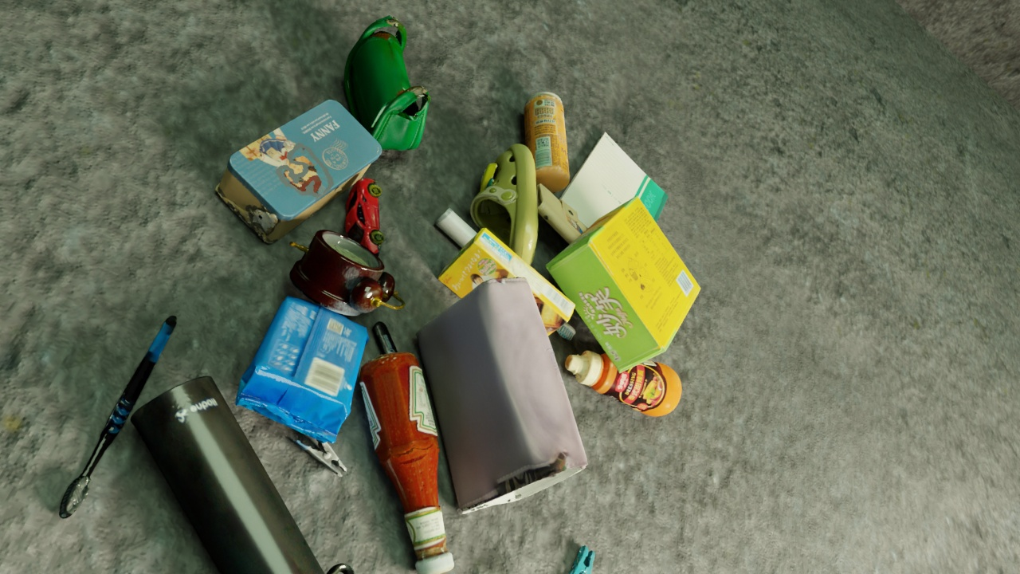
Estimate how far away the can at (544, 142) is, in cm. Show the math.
Edges: (542, 91), (551, 192)
Physical span ≈ 14.2 cm
Span in the image = sqrt((551 - 542)^2 + (192 - 91)^2) = 101 px
Focal length ≈ 730 px
Distance from the camera = focal length * physical span / span in the image = 730 * 14.2 / 101 = 102.6 cm
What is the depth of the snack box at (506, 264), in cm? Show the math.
Edges: (460, 252), (556, 331)
Physical span ≈ 14.2 cm
Span in the image = sqrt((556 - 460)^2 + (331 - 252)^2) = 124 px
Distance from the camera = focal length * physical span / span in the image = 730 * 14.2 / 124 = 83.6 cm
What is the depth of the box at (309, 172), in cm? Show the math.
Edges: (232, 212), (356, 120)
Physical span ≈ 16.5 cm
Span in the image = sqrt((356 - 232)^2 + (212 - 120)^2) = 154 px
Distance from the camera = focal length * physical span / span in the image = 730 * 16.5 / 154 = 78.2 cm
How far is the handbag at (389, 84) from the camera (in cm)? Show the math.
Edges: (368, 26), (411, 149)
Physical span ≈ 15.5 cm
Span in the image = sqrt((411 - 368)^2 + (149 - 26)^2) = 130 px
Distance from the camera = focal length * physical span / span in the image = 730 * 15.5 / 130 = 87.0 cm
